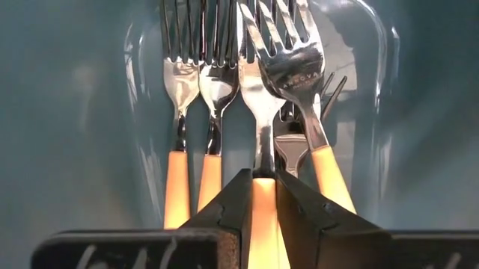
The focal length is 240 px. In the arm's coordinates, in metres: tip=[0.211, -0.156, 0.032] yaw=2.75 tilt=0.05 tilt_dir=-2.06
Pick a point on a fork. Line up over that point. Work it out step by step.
Fork: pixel (180, 70)
Going straight down, the gripper lands at: (264, 178)
Gap right in the image ≈ -0.042 m
Gap up in the image ≈ 0.047 m
Image right, in the arm's axes = (cos(yaw), sin(yaw)) = (cos(2.75), sin(2.75)) = (-0.924, 0.382)
Image up, in the arm's axes = (-sin(yaw), cos(yaw)) = (-0.382, -0.924)
Move = gap right × image right + gap up × image up = -0.042 × (-0.924, 0.382) + 0.047 × (-0.382, -0.924) = (0.021, -0.059) m
New position = tip + move = (0.211, -0.156) + (0.021, -0.059) = (0.232, -0.215) m
Length of the move = √(0.021² + (-0.059)²) = 0.063 m
Lined up to begin with (within 0.02 m)? 0.063 ≥ 0.02, so no
